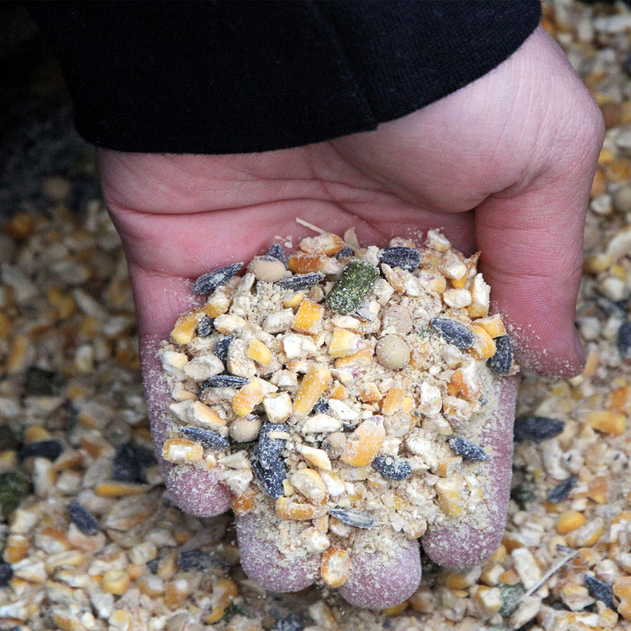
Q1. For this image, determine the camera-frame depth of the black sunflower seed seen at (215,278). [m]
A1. 0.255 m

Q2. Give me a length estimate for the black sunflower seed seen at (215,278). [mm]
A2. 12 mm

